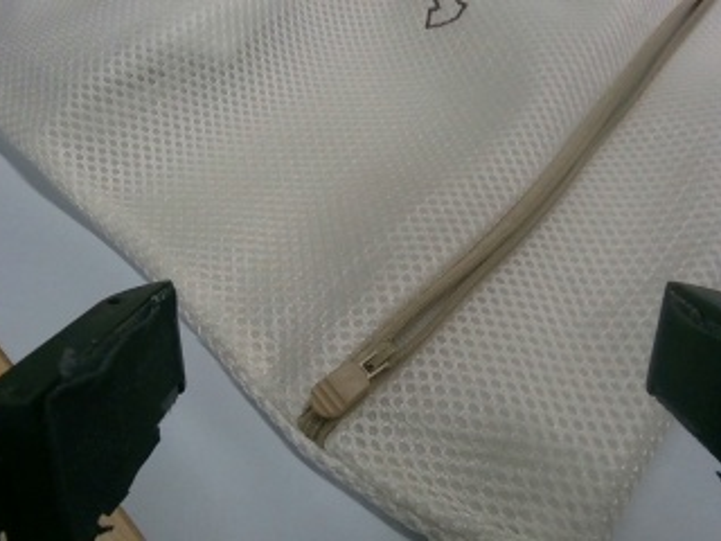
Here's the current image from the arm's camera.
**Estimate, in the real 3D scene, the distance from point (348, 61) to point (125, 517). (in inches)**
Approximately 7.4 in.

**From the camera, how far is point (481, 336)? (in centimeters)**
The depth is 14.5 cm.

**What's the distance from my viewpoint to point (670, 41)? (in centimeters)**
21.3 cm.

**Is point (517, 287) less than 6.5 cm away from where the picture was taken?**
No.

